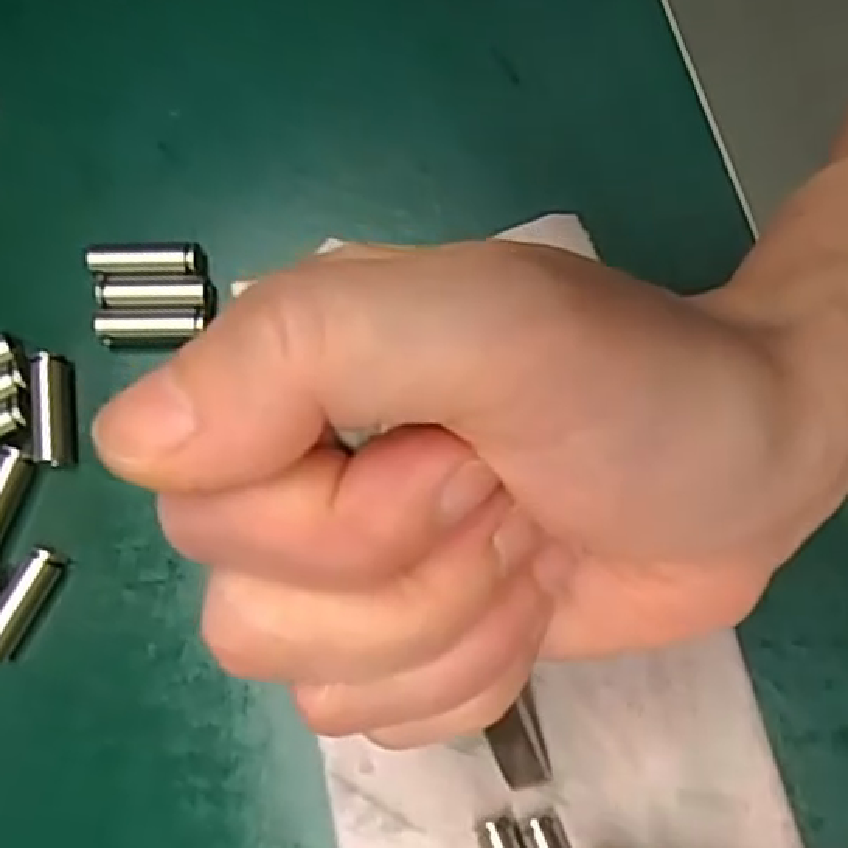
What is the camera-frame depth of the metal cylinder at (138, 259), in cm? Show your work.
Edge pixels: (84, 259), (205, 259)
Physical size across the line of sight ~ 2.8 cm
Size in pixels = 205 - 84 = 121 px
Focal length ~ 980 px
Depth = focal length * physical size / size in pixels = 980 * 2.8 / 121 = 22.7 cm
